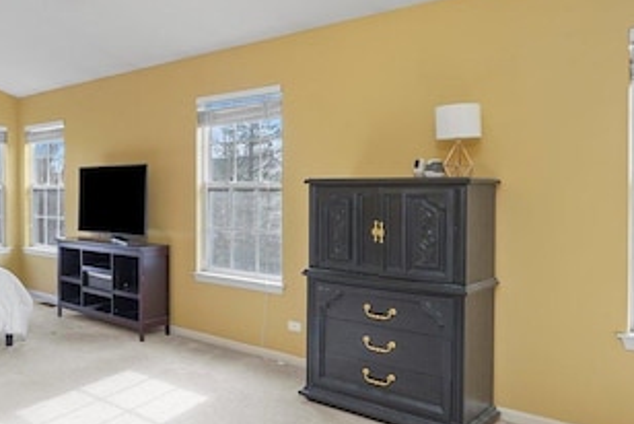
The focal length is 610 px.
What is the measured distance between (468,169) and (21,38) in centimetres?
418

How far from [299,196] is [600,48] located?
2126 mm

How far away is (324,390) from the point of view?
3976mm

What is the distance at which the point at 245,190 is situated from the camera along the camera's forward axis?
5.12 meters

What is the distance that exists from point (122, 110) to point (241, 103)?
1.56 m

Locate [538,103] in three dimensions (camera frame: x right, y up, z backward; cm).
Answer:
(121, 62, -372)

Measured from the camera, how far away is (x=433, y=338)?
3593 mm

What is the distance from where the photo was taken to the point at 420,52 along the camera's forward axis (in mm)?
4078

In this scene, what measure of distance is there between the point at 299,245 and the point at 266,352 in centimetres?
93

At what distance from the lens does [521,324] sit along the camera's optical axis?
385 cm

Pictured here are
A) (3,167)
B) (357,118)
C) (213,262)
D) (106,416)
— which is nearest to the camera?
(106,416)

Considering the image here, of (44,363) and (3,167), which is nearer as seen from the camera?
(44,363)

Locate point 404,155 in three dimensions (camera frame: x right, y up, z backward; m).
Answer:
(0.54, 0.38, -4.18)

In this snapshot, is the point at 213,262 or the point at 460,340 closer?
the point at 460,340

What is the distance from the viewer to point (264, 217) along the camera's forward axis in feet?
16.5

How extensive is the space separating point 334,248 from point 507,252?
996mm

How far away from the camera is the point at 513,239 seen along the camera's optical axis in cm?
385

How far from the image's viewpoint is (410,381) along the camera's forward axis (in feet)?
12.0

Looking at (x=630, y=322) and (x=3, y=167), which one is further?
(x=3, y=167)

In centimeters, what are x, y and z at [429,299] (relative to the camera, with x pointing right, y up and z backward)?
(59, -48, -359)

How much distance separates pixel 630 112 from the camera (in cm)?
350

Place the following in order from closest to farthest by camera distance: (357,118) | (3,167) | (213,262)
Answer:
(357,118)
(213,262)
(3,167)

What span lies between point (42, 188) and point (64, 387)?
372cm
